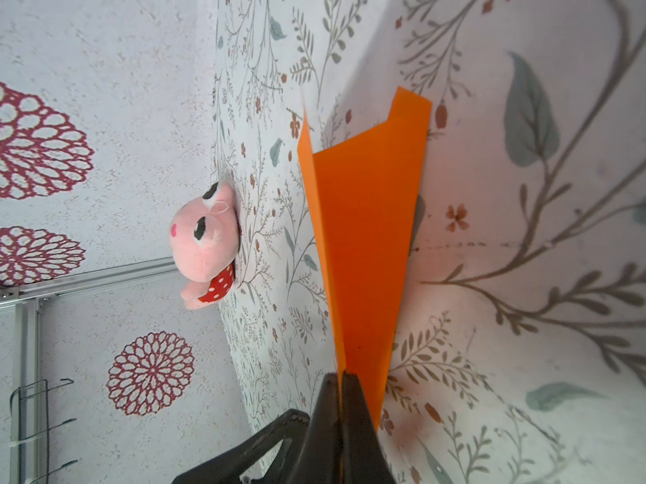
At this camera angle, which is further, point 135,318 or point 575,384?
point 135,318

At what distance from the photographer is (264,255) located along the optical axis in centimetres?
32.6

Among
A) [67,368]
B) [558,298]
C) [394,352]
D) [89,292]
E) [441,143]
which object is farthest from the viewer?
[89,292]

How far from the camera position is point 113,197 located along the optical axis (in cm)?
55.5

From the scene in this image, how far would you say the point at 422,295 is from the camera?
5.00 inches

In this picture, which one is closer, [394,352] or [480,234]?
[480,234]

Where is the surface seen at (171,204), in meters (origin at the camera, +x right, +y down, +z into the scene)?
(-0.332, -0.079, 0.627)

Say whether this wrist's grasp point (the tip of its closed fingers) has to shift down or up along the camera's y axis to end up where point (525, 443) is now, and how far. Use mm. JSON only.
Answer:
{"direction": "down", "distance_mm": 22}

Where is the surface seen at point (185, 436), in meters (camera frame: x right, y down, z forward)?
(-0.302, 0.407, 0.640)

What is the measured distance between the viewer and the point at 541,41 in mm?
72

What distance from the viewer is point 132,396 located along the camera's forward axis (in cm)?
64.7

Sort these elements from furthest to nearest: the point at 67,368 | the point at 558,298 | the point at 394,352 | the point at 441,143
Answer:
1. the point at 67,368
2. the point at 394,352
3. the point at 441,143
4. the point at 558,298

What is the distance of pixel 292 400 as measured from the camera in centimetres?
32.7

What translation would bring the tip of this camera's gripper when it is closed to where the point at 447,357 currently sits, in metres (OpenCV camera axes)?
(0.051, 0.001, 0.025)

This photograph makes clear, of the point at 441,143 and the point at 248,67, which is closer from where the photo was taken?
the point at 441,143

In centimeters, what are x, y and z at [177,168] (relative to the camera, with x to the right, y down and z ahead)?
(-28.4, -13.7, 55.4)

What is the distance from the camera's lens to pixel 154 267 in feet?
2.52

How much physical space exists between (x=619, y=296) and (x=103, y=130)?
595 millimetres

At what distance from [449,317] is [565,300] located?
0.04 meters

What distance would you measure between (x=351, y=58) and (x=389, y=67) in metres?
0.03

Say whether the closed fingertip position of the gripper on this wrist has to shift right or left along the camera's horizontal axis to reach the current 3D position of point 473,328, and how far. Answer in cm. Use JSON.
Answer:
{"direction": "right", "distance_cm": 5.5}

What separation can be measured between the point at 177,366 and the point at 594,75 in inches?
32.61

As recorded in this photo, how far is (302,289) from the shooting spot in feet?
0.81

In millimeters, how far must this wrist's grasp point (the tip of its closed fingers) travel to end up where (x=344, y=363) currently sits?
9

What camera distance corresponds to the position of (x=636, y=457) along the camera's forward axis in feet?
0.23

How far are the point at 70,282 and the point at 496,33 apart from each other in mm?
902

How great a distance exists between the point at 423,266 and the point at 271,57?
8.02 inches
